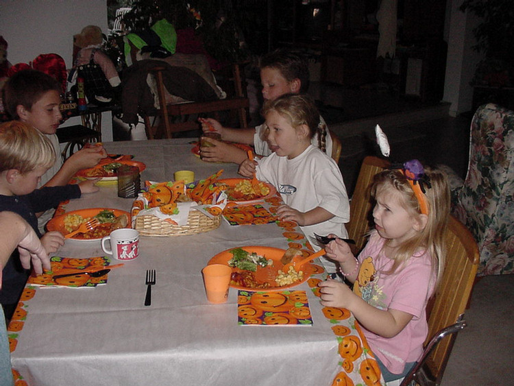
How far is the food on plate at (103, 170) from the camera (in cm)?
218.8
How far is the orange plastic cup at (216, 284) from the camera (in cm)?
115.0
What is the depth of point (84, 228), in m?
1.550
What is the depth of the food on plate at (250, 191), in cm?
196.5
